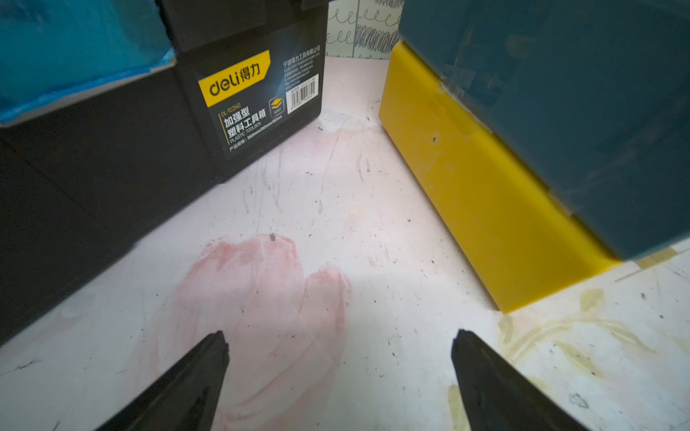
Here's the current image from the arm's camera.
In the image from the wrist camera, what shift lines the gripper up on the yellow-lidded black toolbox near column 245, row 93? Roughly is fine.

left by 6 centimetres and up by 8 centimetres

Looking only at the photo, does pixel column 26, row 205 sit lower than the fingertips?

no

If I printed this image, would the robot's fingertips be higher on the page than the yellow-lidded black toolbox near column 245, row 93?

no

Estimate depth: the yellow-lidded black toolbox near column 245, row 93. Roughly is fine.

17 centimetres

